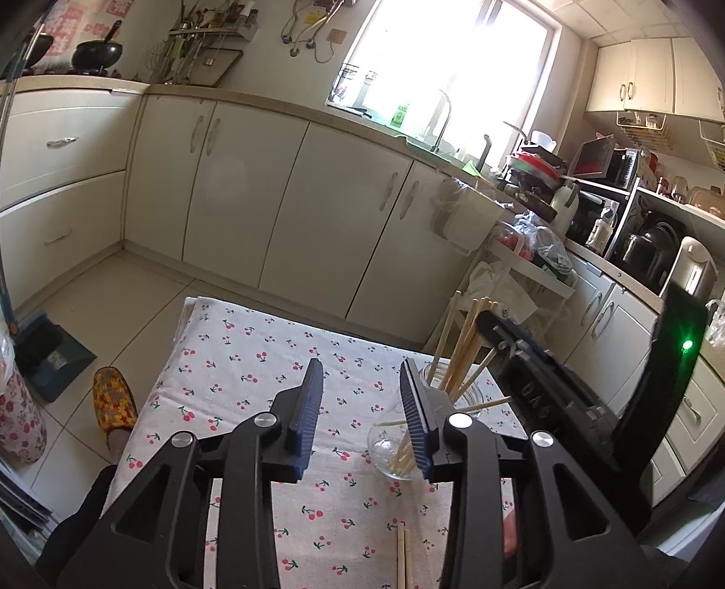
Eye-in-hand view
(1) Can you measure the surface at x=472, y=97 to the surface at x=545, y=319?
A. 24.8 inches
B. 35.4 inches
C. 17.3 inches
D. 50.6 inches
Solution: D
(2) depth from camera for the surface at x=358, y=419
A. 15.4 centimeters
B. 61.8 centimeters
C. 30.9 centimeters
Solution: C
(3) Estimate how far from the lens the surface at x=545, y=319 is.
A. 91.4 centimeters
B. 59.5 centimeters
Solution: A
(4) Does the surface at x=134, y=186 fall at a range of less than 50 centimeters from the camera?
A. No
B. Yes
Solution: A
